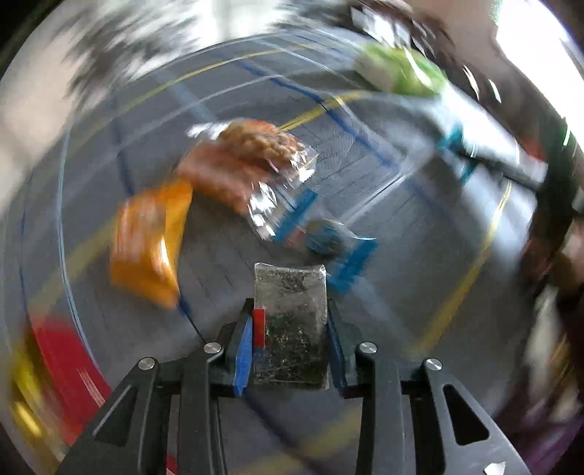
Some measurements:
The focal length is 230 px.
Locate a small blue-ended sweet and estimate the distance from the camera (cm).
<325, 241>, 13.6 cm
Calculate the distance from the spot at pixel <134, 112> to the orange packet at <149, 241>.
Close to 22.5 cm.
